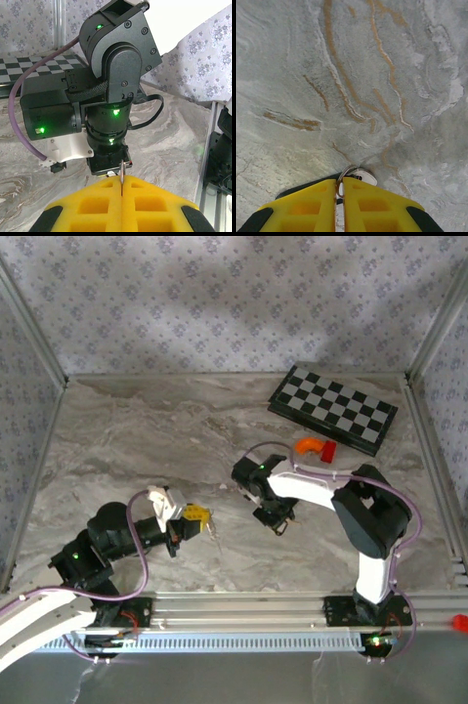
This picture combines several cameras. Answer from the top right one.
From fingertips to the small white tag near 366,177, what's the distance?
0.019 m

